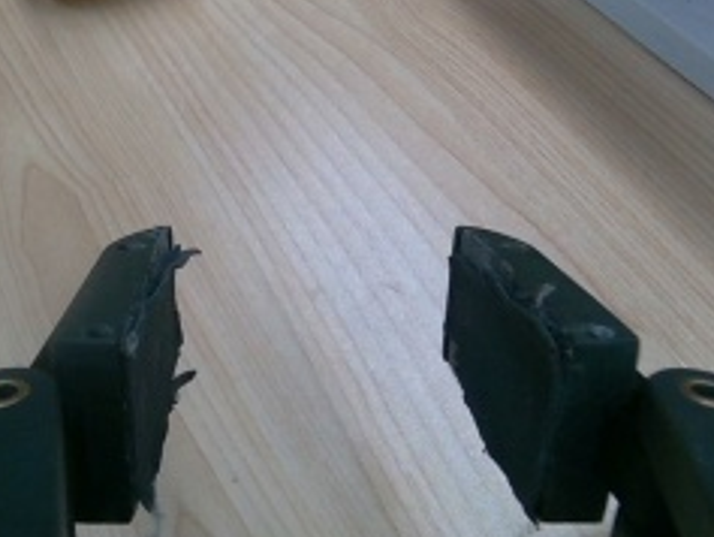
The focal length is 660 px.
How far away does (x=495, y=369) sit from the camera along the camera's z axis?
0.091 metres

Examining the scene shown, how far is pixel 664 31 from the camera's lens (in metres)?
0.222

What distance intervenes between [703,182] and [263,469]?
15.0 centimetres

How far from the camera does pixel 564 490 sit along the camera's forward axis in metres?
0.082

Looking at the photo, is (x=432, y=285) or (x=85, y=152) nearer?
(x=432, y=285)

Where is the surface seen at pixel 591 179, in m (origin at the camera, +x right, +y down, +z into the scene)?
(0.069, -0.027, 0.206)

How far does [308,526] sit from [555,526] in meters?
0.059

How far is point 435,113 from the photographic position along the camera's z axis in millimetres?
218

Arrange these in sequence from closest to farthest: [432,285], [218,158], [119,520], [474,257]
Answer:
[119,520] < [474,257] < [432,285] < [218,158]

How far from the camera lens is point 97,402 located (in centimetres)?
6.9

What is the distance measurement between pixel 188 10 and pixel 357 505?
186 millimetres

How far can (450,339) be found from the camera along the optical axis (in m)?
0.109

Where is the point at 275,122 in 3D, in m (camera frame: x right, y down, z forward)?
(-0.028, -0.049, 0.218)

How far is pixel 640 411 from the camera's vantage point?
7.6 cm

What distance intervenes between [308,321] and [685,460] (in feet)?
0.425

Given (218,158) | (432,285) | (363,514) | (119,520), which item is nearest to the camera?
(119,520)

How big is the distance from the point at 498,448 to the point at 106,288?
2.17 inches

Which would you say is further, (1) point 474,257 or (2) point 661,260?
(2) point 661,260

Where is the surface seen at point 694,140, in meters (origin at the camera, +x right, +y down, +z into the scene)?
(0.100, -0.039, 0.212)

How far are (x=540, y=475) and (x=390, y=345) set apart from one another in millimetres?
104

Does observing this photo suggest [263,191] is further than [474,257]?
Yes

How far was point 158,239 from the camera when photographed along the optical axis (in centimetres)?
9.3

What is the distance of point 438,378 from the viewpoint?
0.181 metres
